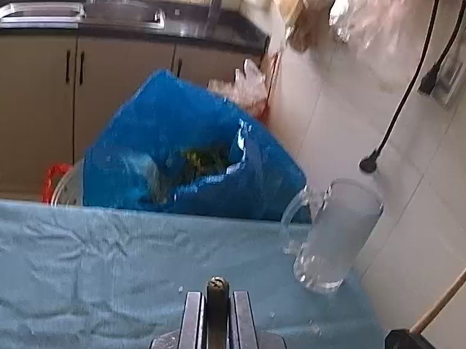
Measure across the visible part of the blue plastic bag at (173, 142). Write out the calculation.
True size: about 39.7 cm
Opposite edges: (99, 136), (286, 152)
Size in pixels = sqrt((286 - 99)^2 + (152 - 136)^2) = 188 px
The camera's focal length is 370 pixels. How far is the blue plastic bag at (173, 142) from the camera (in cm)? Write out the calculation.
Distance = focal length * true size / size in pixels = 370 * 39.7 / 188 = 78.1 cm
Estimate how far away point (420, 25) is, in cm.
52.5
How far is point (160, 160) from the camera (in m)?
0.807
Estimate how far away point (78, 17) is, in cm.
127.0
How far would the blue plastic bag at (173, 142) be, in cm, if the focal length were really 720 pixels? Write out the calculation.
Distance = focal length * true size / size in pixels = 720 * 39.7 / 188 = 152.0 cm
